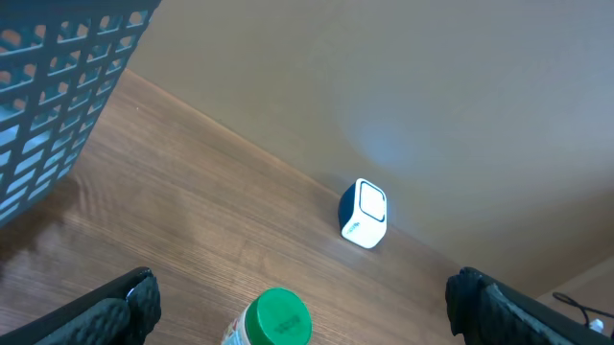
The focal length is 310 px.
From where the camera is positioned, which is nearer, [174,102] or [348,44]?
[348,44]

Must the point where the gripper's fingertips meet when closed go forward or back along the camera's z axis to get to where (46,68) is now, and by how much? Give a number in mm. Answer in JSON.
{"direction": "forward", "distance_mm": 82}

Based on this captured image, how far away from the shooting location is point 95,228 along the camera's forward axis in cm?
35.0

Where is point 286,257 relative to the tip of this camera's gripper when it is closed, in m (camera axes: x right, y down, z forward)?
(-0.033, 0.102, 0.406)

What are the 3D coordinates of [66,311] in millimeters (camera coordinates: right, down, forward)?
(-51, 29, 65)

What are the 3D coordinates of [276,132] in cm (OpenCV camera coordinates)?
(-6.8, -8.9, 68.8)

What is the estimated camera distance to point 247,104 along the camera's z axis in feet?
2.151

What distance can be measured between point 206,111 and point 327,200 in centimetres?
33.0

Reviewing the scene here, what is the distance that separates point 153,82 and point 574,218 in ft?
3.458

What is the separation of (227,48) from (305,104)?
0.186m

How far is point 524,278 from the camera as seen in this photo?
0.919 meters

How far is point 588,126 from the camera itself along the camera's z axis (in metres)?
0.655

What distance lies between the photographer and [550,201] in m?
0.763

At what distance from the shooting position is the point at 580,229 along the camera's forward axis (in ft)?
2.657

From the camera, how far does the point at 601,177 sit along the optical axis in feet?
2.372

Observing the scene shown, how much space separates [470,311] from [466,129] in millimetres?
666

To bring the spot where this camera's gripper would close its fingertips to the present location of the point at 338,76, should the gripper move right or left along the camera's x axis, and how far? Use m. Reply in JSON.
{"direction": "right", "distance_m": 0.061}

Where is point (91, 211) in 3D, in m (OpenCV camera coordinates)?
(-0.254, 0.045, 0.362)

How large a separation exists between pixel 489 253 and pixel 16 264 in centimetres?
98.3

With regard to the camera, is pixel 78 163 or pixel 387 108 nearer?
pixel 78 163

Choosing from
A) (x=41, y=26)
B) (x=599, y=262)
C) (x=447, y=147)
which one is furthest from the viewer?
(x=599, y=262)

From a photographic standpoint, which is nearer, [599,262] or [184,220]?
[184,220]

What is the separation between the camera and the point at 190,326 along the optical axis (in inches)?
13.19

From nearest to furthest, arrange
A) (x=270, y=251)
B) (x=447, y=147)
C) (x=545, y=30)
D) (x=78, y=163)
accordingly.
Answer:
1. (x=78, y=163)
2. (x=270, y=251)
3. (x=545, y=30)
4. (x=447, y=147)

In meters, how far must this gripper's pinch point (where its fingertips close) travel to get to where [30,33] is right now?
0.174

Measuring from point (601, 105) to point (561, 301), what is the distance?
61.4cm

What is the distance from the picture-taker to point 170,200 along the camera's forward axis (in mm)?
444
